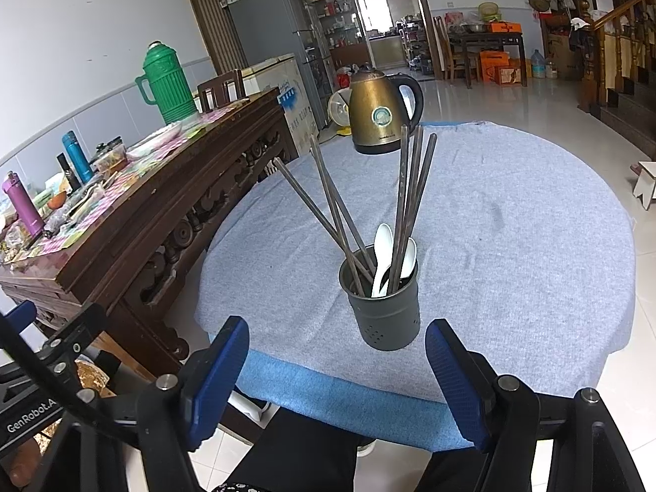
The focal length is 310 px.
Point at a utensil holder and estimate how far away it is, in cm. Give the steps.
Pixel: (388, 320)
Edge pixels: (350, 305), (418, 305)
Span in pixels = 418 - 350 = 68 px
Real span ≈ 7.1 cm
Distance from the camera = focal length × real span / span in pixels = 310 × 7.1 / 68 = 32.4 cm
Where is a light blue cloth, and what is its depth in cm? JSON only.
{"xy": [521, 235], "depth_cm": 41.4}
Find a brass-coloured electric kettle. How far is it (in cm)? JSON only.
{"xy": [378, 109], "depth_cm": 70.7}
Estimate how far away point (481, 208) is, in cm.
49.2
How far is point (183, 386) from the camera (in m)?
0.079
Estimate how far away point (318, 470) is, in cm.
30.0
